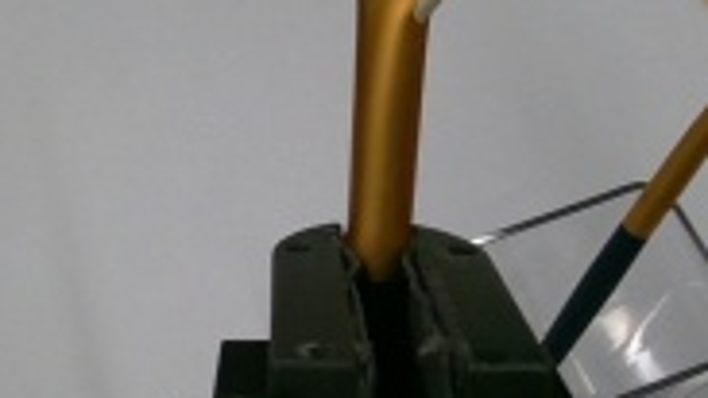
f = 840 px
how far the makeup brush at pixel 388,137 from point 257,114 roughly 24.0 centimetres
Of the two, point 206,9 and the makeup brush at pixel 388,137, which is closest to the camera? The makeup brush at pixel 388,137 sits closer.
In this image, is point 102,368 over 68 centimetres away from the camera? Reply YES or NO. NO
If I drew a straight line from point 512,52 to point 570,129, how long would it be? Roughly 4.2 centimetres.
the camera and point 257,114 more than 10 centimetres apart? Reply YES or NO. YES
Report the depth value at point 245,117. Estimated at 32.8 centimetres.
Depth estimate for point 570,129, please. The camera is 33.0 centimetres from point 570,129.
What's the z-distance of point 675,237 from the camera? Its depth is about 31.0 centimetres.
